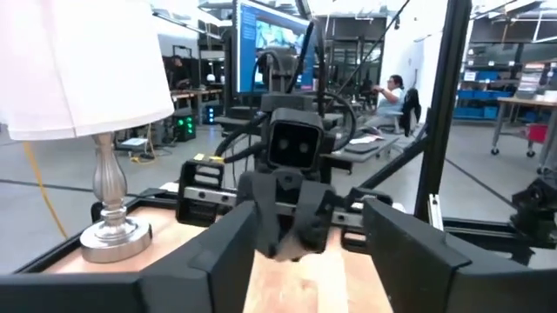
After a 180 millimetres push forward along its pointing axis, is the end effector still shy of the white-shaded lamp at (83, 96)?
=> yes
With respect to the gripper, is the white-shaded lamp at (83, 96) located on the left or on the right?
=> left
